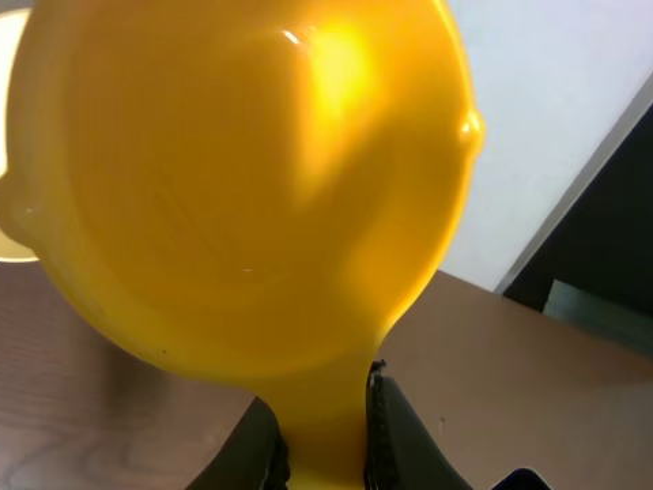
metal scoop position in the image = no metal scoop in this image
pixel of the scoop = x=246, y=191
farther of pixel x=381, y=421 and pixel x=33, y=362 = pixel x=33, y=362
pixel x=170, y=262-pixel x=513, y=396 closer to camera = pixel x=170, y=262
